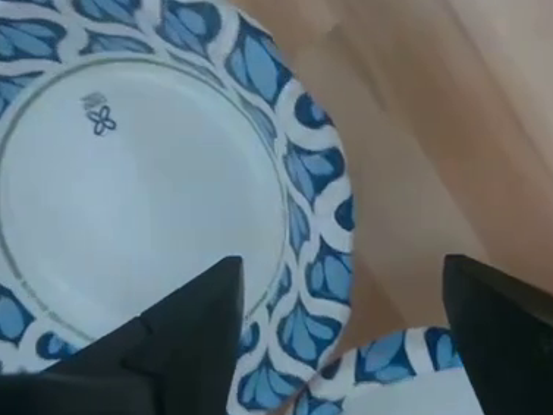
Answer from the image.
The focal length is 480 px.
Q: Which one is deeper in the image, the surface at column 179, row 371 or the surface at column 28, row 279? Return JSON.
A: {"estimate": "surface at column 28, row 279"}
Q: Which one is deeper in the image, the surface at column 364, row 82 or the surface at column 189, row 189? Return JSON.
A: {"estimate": "surface at column 189, row 189"}
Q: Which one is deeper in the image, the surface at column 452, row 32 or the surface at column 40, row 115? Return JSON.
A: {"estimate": "surface at column 40, row 115"}
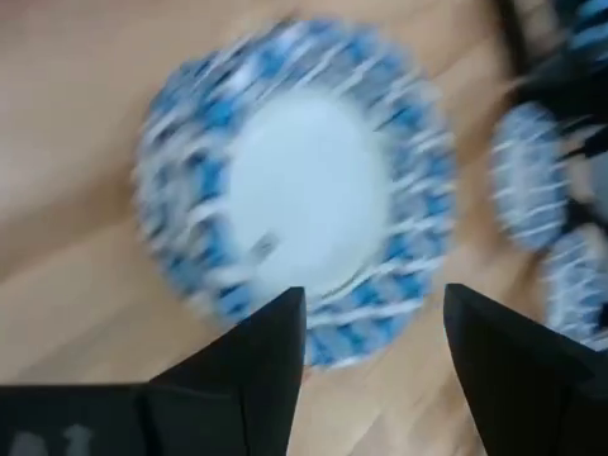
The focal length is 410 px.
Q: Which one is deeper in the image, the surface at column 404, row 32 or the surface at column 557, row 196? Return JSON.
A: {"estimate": "surface at column 557, row 196"}
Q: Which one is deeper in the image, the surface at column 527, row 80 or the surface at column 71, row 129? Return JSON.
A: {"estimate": "surface at column 527, row 80"}
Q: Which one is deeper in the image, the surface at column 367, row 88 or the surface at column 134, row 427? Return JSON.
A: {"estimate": "surface at column 367, row 88"}
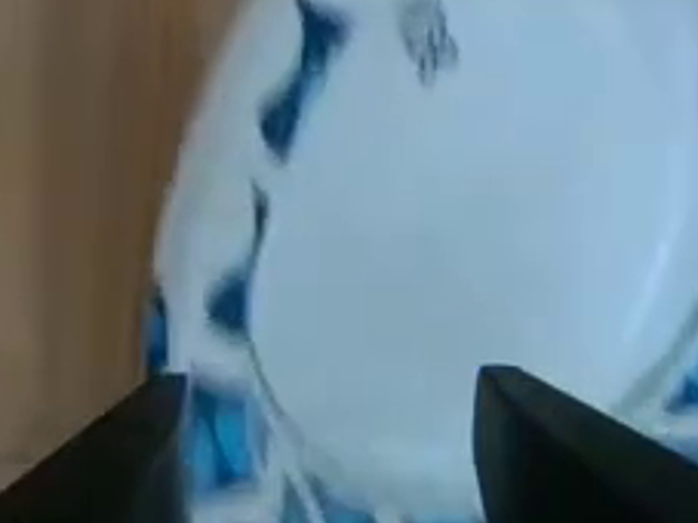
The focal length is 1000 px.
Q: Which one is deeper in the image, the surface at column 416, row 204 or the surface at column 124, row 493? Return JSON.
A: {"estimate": "surface at column 416, row 204"}
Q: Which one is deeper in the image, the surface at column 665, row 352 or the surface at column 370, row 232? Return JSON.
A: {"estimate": "surface at column 665, row 352"}
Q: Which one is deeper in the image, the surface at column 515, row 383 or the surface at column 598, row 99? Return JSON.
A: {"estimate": "surface at column 598, row 99"}
